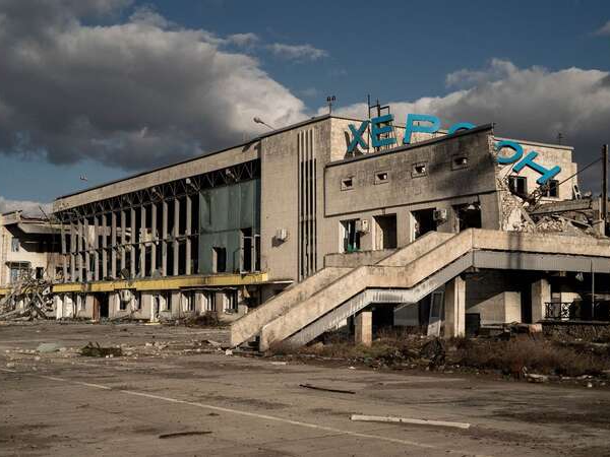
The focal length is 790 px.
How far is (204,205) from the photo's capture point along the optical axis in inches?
2246

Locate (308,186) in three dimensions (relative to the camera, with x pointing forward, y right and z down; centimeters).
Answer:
(4555, 21, -244)

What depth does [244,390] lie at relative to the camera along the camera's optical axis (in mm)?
15565

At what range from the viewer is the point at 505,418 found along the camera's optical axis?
11508 millimetres

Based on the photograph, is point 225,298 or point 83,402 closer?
point 83,402

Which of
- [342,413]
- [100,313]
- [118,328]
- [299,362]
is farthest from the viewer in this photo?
[100,313]

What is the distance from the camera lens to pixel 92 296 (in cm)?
7339

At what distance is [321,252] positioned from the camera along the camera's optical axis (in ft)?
145

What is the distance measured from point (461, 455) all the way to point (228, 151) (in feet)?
155

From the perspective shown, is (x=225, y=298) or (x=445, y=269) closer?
(x=445, y=269)

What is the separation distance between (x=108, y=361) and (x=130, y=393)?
8.70m

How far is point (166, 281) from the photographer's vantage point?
59.5 m

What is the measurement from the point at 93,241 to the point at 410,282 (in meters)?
57.4

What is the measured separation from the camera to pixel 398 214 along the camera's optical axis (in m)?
39.2

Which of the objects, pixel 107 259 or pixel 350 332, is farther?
pixel 107 259

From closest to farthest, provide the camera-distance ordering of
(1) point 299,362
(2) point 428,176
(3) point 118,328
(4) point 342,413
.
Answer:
(4) point 342,413, (1) point 299,362, (2) point 428,176, (3) point 118,328

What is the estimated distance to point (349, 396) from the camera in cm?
1443

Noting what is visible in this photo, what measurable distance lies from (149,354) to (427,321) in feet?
37.4

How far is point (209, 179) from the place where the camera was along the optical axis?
186 ft

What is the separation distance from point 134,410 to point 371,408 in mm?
3812

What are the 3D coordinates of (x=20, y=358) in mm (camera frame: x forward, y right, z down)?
(24638, -8784, 4041)

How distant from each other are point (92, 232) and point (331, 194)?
136 ft

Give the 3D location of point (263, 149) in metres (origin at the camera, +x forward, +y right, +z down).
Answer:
(49.87, -2.60, -4.99)
